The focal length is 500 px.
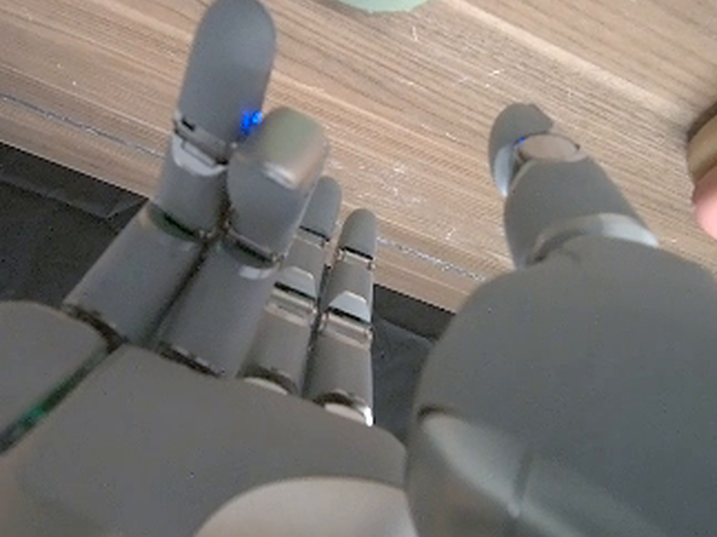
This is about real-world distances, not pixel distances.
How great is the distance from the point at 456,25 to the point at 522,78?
0.133 ft

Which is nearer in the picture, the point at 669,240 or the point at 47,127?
the point at 669,240

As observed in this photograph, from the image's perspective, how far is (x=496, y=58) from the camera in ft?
0.707

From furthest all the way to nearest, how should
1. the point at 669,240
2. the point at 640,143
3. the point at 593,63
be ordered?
the point at 669,240 > the point at 640,143 > the point at 593,63

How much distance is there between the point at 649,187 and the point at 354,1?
0.647 feet

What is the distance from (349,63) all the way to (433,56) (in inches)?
1.77

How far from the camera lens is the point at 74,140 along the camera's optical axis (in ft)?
1.762

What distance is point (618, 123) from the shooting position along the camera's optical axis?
0.235 m

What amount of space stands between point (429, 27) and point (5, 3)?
0.871 feet

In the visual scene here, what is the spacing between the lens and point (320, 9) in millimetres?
214

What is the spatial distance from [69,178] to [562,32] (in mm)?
704

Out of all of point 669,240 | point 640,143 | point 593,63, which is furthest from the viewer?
point 669,240

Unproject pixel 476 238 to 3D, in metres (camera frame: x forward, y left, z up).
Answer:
(0.446, -0.100, 0.024)

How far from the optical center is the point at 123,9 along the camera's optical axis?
0.840ft

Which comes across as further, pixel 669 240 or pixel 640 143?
pixel 669 240

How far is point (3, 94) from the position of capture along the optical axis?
45.1 cm

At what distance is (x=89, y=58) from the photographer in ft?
1.071

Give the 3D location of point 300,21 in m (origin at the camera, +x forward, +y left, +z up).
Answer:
(0.225, 0.028, 0.106)

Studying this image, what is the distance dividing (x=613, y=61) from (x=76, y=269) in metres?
0.700

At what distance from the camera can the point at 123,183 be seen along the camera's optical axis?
0.664m

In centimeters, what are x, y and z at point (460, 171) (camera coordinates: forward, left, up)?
(32.8, -6.4, 5.8)

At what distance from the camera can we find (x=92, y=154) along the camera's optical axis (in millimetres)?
573
